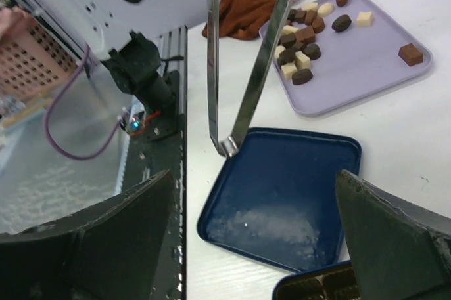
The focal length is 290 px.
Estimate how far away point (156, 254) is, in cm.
12.4
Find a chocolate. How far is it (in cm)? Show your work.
Location: (411, 55)
Edge pixels: (403, 47), (419, 63)
Span in the image = sqrt((419 - 403)**2 + (63 - 47)**2) = 23 px
Real span ~ 3.5 cm
Distance from the camera = focal length * real span / span in the image = 290 * 3.5 / 23 = 44.1 cm
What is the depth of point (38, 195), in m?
0.541
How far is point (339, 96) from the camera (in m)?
0.442
